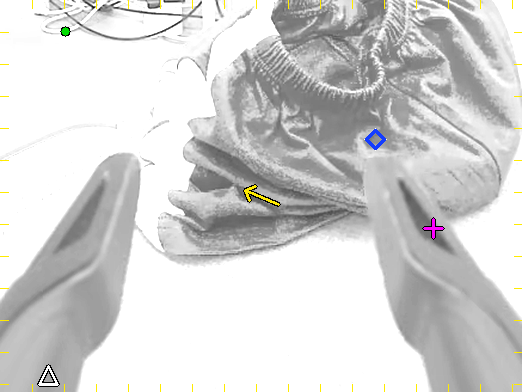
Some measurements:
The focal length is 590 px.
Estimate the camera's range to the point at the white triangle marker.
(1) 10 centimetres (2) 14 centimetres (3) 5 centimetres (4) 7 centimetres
4
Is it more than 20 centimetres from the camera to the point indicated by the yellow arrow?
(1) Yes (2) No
1
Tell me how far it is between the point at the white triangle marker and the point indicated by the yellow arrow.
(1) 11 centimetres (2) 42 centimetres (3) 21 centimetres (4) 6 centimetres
3
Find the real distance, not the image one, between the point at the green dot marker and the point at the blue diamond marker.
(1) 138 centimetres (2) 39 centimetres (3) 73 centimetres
1
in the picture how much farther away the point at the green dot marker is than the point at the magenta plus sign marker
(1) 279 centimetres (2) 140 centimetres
2
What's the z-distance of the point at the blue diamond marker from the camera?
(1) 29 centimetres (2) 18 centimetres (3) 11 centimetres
1
